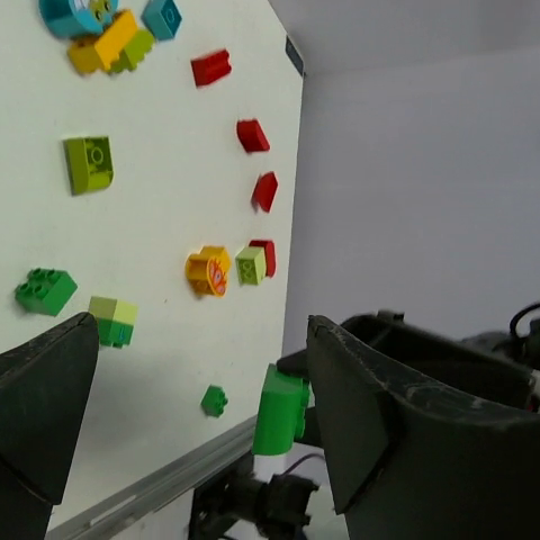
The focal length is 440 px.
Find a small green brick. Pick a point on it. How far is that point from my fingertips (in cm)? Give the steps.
Where the fingertips would meet: pixel (200, 324), depth ≈ 14.9 cm
Small green brick: pixel (251, 261), depth ≈ 66.6 cm
Ahead = object depth − fingertip depth = 66.6 − 14.9 = 51.7 cm
Right of the fingertips ≈ 5.8 cm
Down from the fingertips ≈ -3.6 cm
Straight-line distance = √(ahead² + right² + down²) = √(51.7² + 5.8² + (-3.6)²) = 52.1 cm
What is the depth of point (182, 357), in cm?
56.1
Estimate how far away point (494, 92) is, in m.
0.797
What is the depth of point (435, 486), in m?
0.062
